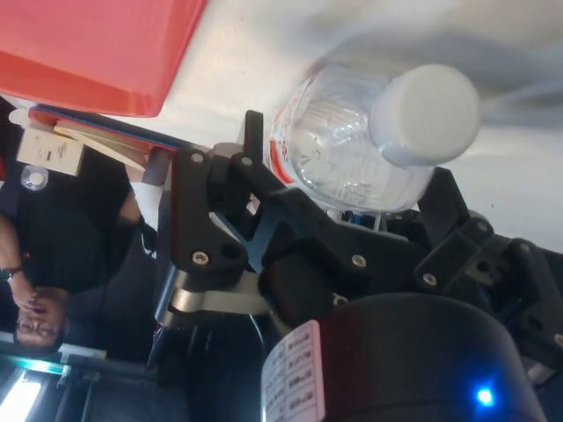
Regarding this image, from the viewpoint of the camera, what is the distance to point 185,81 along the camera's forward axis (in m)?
0.349

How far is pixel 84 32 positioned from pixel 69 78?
0.133 metres

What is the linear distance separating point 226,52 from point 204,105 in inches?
6.01

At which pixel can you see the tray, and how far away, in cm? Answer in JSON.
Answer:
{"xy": [89, 53], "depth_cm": 34.1}

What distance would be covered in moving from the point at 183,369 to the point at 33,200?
2.755 meters

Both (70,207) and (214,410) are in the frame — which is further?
(214,410)

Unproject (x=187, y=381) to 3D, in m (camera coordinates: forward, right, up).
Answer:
(4.077, -0.723, -1.221)

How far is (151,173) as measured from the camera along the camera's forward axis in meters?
1.320

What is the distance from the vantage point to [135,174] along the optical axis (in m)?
1.802

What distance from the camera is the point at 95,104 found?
43.0cm

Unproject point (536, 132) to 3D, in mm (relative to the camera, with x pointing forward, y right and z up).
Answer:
(255, 119, 42)

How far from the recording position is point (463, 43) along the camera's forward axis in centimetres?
18.2

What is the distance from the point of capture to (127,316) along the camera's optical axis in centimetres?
386.4

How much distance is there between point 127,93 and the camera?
42.2cm

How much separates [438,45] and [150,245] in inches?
81.85

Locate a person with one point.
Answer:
(34,289)

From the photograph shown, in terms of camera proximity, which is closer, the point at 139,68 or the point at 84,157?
the point at 139,68

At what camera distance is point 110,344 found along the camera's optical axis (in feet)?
12.757

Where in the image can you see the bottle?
(352, 149)

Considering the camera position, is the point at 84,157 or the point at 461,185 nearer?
the point at 461,185
